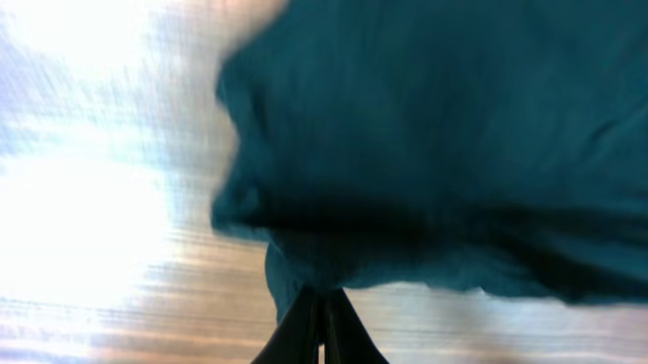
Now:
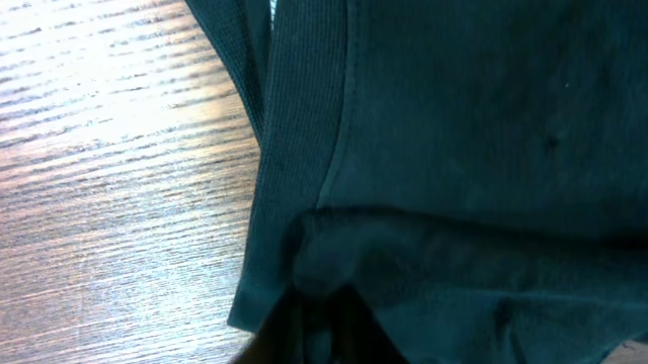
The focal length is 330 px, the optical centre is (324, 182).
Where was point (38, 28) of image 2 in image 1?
out of view
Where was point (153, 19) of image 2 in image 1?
out of view
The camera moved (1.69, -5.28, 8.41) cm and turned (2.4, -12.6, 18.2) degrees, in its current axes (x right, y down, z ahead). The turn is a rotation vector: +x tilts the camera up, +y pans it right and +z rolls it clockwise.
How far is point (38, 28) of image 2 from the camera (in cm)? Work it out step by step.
In image 1: out of view, so can't triangulate
Estimated depth ≈ 7.7 cm
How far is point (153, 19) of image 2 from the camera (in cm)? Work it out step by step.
In image 1: out of view, so can't triangulate
Estimated depth ≈ 7.8 cm
